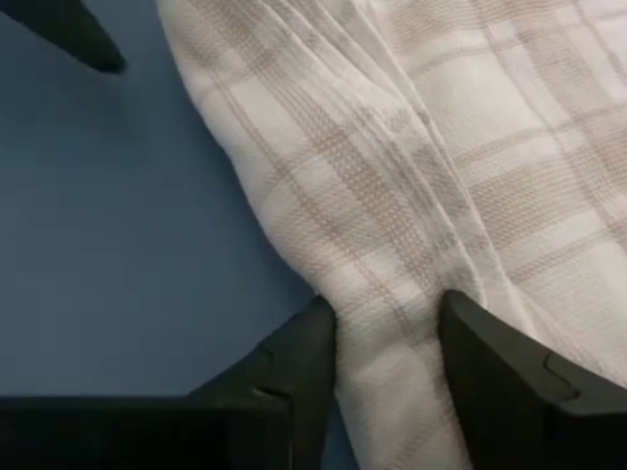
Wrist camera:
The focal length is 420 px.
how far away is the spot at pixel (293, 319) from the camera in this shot 8.9cm
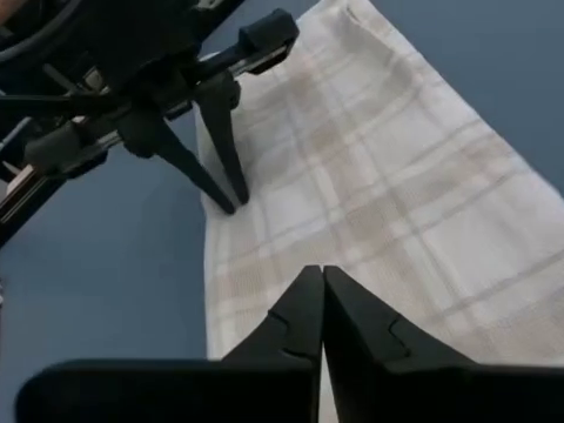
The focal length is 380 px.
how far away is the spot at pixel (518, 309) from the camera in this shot 14.8cm
